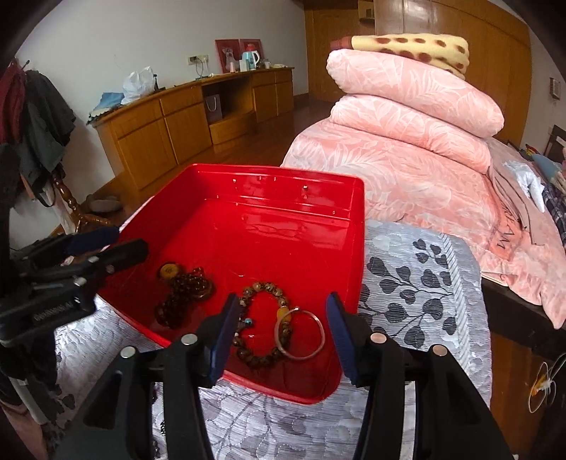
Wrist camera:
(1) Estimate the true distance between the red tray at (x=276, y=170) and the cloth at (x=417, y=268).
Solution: 8.4 in
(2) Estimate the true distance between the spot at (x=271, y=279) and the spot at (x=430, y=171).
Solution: 22.9 in
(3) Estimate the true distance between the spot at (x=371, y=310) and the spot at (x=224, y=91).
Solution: 88.7 in
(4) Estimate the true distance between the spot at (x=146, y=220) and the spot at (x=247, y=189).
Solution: 5.7 in
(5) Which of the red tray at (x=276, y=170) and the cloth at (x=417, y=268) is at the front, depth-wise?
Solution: the cloth
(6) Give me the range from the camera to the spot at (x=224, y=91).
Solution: 67.4 in
